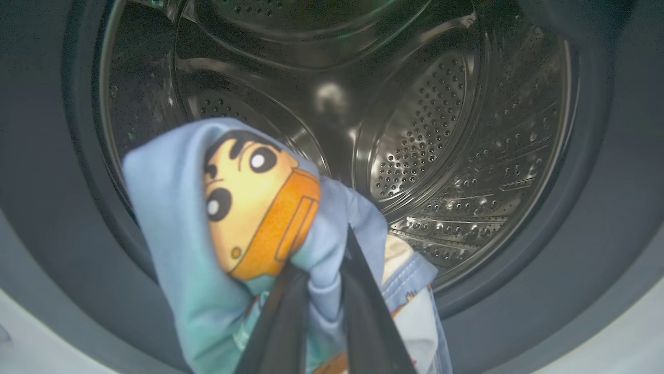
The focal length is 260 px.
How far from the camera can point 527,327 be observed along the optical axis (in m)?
0.159

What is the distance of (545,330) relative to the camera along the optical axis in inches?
5.87

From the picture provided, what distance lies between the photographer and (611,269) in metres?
0.123

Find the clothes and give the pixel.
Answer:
[171,218]

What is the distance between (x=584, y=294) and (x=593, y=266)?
0.017 m

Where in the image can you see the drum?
(425, 129)

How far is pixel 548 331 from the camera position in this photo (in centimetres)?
14.7

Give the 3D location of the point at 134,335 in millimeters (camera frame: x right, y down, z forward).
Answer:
(-114, 90, 140)

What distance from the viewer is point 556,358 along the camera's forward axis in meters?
0.140

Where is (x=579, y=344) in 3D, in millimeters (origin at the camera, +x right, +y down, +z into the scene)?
(137, 92, 133)

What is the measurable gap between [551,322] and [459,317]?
65mm

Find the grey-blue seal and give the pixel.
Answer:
(596, 218)

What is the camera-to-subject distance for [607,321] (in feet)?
0.402

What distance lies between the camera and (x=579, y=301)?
13.7 centimetres

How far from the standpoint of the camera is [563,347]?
0.139 meters
